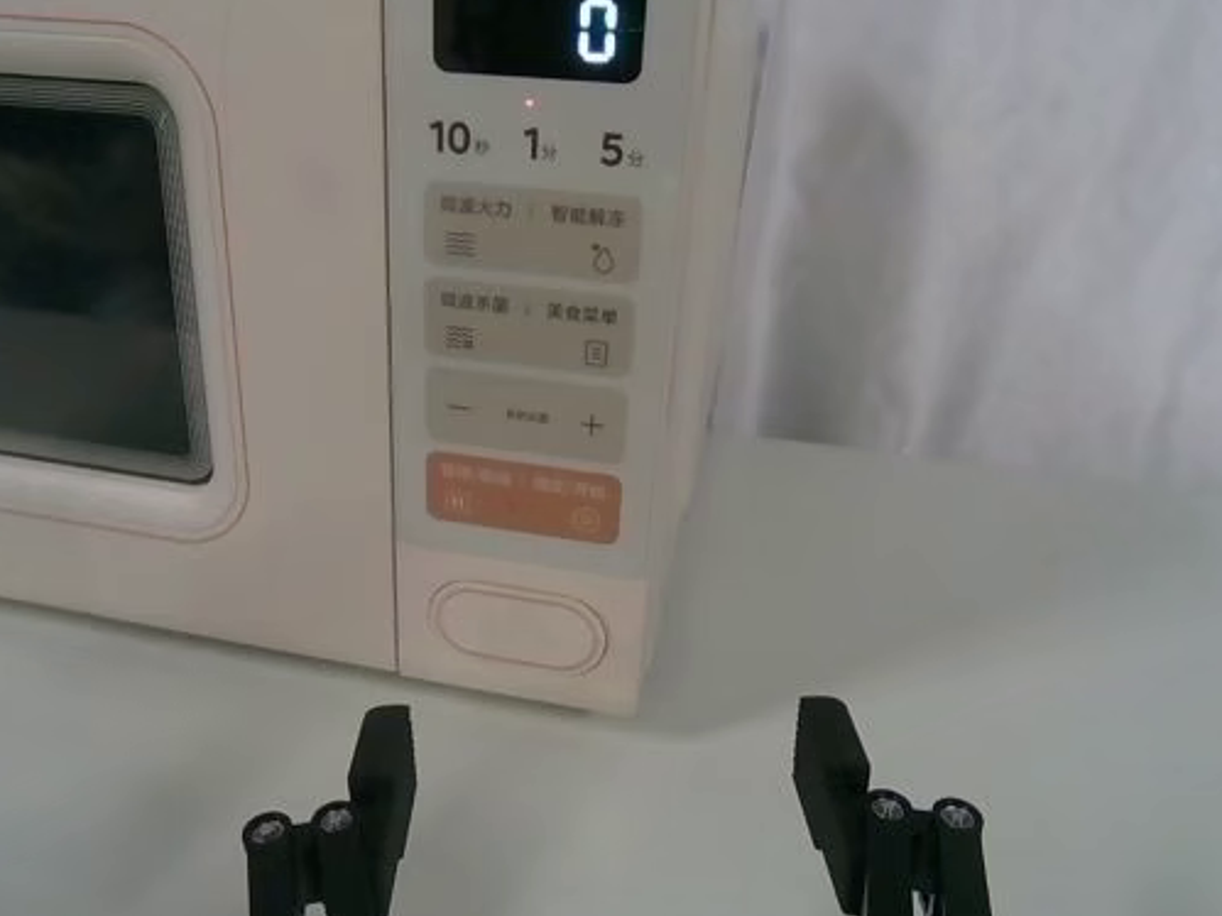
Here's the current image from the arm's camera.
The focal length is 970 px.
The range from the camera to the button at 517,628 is 0.304 metres.
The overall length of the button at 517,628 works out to 0.057 metres.
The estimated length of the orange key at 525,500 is 0.059 metres.
